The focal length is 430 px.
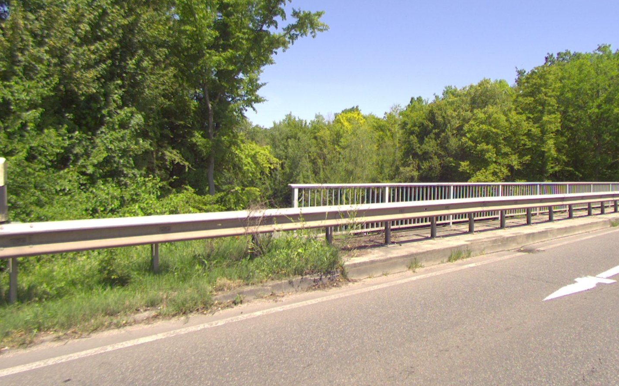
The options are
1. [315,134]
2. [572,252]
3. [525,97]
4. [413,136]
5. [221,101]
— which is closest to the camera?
[572,252]

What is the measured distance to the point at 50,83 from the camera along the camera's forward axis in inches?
300

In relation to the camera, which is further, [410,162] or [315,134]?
[315,134]

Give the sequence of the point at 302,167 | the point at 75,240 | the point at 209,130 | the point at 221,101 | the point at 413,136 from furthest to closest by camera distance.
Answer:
the point at 302,167
the point at 413,136
the point at 209,130
the point at 221,101
the point at 75,240

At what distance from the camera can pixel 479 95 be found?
43726mm

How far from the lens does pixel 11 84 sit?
20.2ft

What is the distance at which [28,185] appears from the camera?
683 centimetres

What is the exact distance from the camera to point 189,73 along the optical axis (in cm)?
1407

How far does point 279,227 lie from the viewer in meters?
5.58

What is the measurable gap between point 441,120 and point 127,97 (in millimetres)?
39502

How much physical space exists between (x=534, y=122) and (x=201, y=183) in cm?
3336

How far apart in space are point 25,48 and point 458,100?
45.5 m

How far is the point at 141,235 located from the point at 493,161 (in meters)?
38.5

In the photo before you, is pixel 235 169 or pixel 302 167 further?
pixel 302 167

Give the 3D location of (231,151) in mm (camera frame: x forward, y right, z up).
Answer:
(18253, -3272, 1689)

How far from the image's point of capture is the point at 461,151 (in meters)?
40.2

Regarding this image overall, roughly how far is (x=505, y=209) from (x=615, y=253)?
2.24 meters

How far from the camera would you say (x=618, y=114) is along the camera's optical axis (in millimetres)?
40472

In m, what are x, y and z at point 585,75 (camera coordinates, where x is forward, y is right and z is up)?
(39.37, 26.09, 10.68)

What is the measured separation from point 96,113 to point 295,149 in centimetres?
5553

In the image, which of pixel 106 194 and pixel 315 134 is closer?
pixel 106 194

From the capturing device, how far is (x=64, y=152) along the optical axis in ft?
27.7

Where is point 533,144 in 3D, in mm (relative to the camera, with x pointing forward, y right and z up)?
(40223, 21339, 4407)
